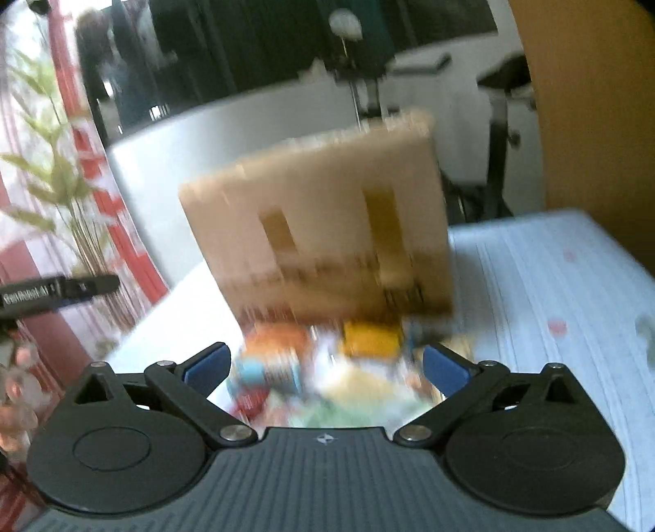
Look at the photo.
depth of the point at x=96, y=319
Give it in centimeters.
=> Maybe 62.7 cm.
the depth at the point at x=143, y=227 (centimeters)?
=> Roughly 111.1 cm.
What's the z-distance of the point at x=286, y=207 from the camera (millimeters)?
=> I'd say 295 mm.
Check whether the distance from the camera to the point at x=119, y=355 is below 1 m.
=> yes
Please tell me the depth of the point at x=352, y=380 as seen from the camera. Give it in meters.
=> Roughly 0.276 m.
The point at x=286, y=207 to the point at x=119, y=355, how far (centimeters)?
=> Estimated: 46.6 cm.
